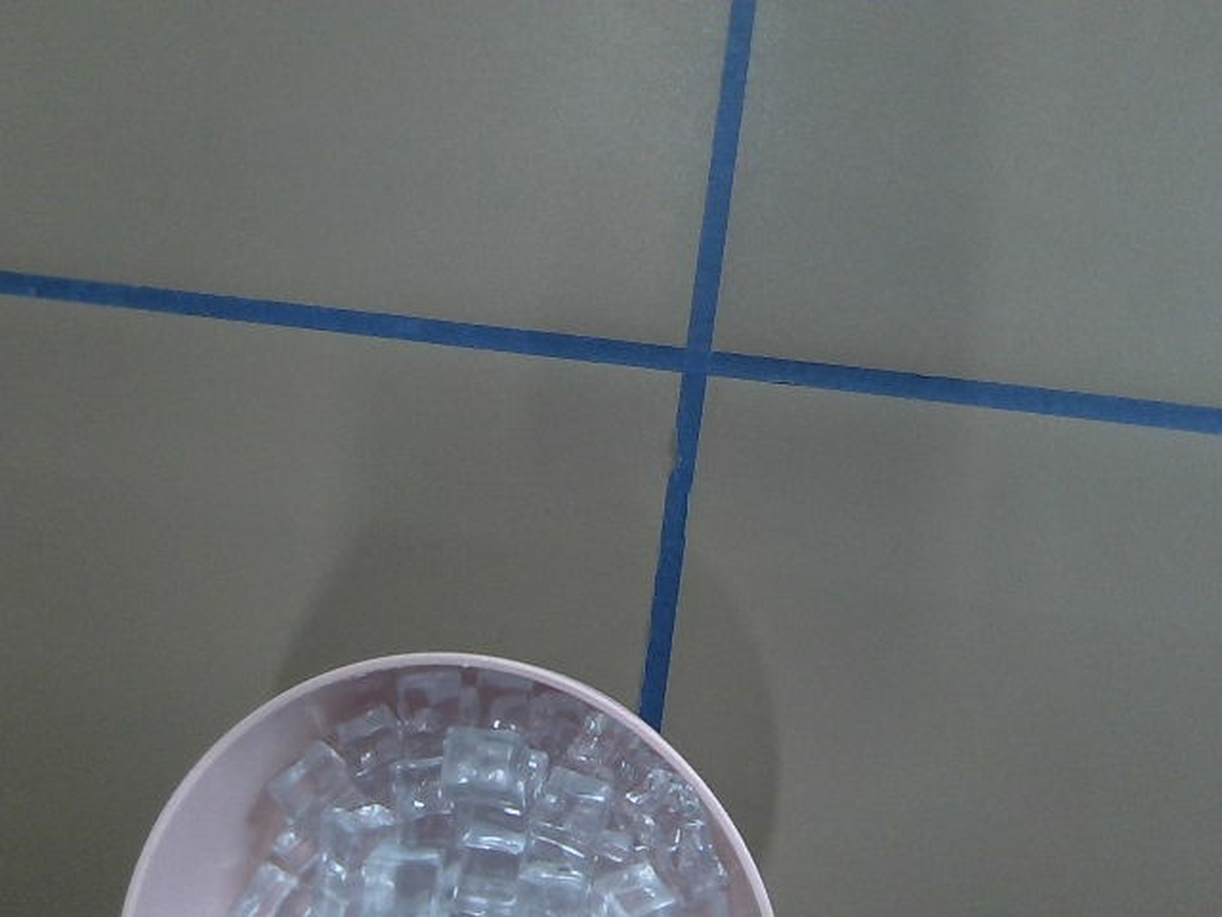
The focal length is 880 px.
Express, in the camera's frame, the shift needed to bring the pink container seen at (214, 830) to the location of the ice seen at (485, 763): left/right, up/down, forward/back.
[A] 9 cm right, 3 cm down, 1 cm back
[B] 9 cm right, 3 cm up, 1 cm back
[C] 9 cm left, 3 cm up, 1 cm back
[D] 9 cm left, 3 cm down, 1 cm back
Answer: [B] 9 cm right, 3 cm up, 1 cm back
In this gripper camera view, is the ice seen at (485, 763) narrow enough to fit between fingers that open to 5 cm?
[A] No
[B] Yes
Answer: [B] Yes
